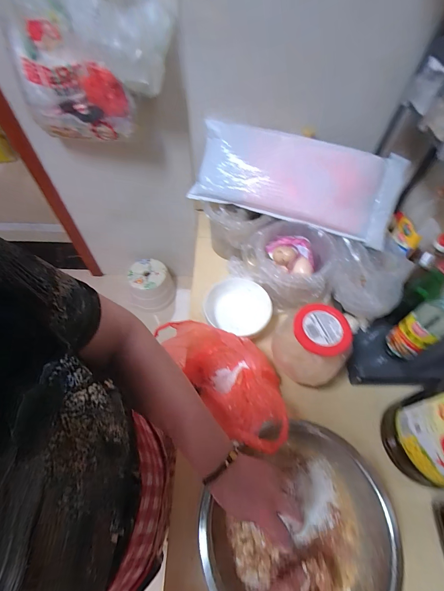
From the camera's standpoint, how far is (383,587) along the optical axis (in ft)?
1.21

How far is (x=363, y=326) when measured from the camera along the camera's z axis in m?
0.66

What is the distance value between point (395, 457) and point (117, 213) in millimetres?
1320

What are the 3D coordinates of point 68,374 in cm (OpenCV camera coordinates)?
(-12.6, 6.5, 23.4)

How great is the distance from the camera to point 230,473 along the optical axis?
36.3 cm

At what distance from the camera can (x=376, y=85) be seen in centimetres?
68.1

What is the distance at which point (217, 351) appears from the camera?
0.60m

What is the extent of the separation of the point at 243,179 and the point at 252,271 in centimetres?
22.1

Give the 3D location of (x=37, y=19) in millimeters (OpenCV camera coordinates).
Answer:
(-435, -652, 677)

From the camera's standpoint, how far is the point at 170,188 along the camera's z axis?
3.979 feet

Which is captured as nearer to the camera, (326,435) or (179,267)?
(326,435)

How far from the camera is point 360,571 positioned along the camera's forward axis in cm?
41.8

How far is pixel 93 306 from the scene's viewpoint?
0.30 meters

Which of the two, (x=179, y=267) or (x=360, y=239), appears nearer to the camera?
(x=360, y=239)

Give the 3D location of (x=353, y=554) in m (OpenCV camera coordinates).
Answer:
(0.201, 0.397, 0.432)

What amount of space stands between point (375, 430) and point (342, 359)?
0.17 meters

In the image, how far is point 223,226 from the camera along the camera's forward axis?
0.68 m

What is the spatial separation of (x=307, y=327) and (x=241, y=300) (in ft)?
0.69

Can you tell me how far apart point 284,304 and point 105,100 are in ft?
2.43

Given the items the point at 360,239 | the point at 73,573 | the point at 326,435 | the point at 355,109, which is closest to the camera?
the point at 73,573

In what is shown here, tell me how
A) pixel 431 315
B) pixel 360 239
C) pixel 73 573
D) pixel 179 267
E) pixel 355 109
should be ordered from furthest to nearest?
pixel 179 267 → pixel 355 109 → pixel 360 239 → pixel 431 315 → pixel 73 573

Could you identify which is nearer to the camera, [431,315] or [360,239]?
[431,315]

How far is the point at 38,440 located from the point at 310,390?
1.674 ft
